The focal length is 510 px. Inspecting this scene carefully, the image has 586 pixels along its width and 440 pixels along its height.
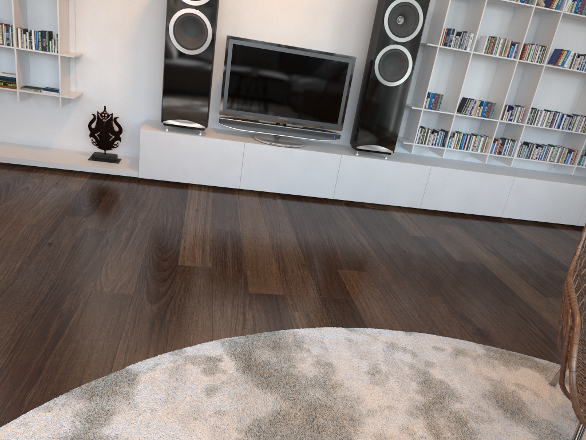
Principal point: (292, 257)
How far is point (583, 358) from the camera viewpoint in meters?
1.60

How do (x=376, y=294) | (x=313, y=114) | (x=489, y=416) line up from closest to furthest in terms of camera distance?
(x=489, y=416)
(x=376, y=294)
(x=313, y=114)

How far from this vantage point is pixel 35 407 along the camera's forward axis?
1.33 meters

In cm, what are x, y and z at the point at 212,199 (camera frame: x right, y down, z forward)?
(-50, -36, 312)

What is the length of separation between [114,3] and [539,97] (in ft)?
9.89

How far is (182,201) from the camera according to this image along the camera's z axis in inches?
118

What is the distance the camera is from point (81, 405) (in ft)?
4.42

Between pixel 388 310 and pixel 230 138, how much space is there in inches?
66.3

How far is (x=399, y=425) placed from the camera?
1476 mm

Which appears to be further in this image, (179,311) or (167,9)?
(167,9)

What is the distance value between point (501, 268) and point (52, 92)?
2.83m

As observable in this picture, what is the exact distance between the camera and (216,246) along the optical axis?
2467 millimetres

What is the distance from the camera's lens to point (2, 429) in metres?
1.23

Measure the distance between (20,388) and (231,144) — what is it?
7.04 feet

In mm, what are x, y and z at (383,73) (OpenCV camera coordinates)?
(572, -1166, 3193)

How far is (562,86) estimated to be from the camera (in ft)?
12.2

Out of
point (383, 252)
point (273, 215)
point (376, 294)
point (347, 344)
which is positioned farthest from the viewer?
point (273, 215)

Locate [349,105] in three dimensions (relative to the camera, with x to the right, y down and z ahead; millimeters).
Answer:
(397, -1072, 3563)

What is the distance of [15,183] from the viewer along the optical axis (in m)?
2.83

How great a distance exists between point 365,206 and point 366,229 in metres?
0.48

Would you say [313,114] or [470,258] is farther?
[313,114]

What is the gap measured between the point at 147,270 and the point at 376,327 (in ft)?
3.20

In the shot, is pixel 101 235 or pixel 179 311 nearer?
pixel 179 311
